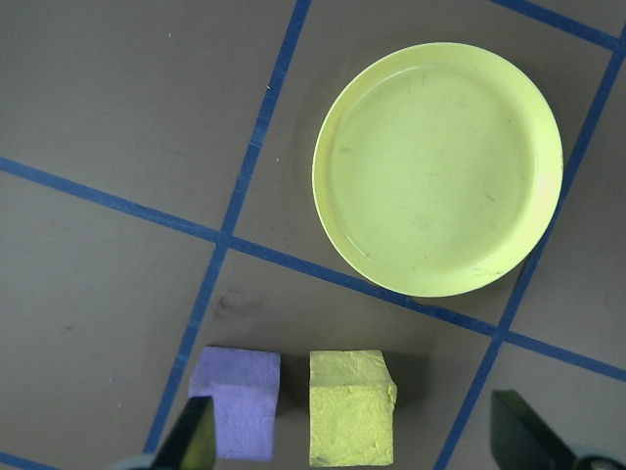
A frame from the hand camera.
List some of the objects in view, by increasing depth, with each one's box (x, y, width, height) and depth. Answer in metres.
1. purple block: [189, 347, 91, 114]; 0.308 m
2. yellow plate: [312, 43, 250, 254]; 0.344 m

